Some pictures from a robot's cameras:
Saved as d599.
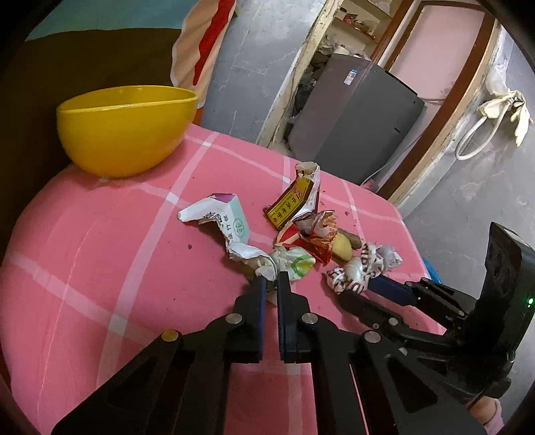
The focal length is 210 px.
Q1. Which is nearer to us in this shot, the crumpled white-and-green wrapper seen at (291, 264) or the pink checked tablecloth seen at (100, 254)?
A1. pink checked tablecloth

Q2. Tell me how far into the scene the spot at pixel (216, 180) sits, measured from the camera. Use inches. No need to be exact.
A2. 7

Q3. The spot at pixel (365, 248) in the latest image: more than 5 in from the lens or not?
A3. yep

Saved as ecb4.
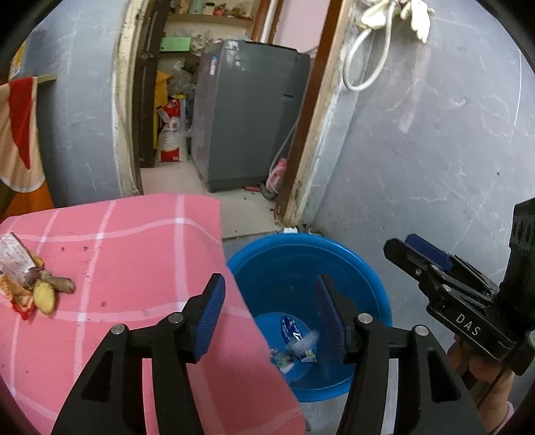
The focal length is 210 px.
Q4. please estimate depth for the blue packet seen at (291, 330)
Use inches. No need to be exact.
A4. 18

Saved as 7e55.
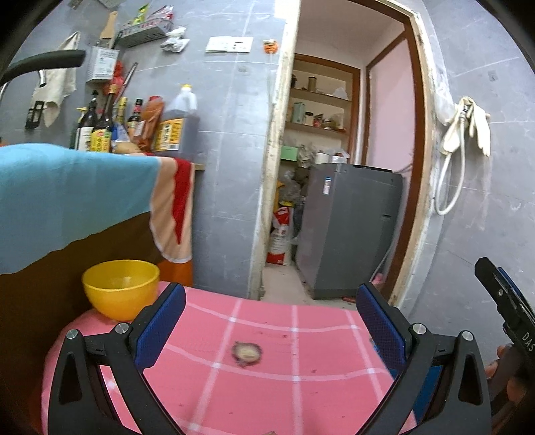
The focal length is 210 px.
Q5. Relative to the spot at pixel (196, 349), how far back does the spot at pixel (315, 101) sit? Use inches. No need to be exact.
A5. 61

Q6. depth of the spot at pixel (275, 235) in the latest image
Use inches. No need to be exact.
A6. 64

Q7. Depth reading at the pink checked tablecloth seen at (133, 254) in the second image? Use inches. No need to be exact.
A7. 7

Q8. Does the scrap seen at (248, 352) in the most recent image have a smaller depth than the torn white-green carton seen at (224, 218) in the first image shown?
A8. nope

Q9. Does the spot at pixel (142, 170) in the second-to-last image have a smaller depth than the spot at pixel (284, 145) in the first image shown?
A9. yep

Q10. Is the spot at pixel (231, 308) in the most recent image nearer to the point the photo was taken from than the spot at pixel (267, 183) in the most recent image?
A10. yep

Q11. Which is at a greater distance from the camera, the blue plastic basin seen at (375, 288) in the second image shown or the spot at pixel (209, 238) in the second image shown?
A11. blue plastic basin seen at (375, 288) in the second image shown

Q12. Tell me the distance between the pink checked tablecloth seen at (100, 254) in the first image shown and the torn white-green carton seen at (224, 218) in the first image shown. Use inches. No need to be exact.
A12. 3

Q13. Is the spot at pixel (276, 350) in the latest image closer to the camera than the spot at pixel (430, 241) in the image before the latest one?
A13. yep

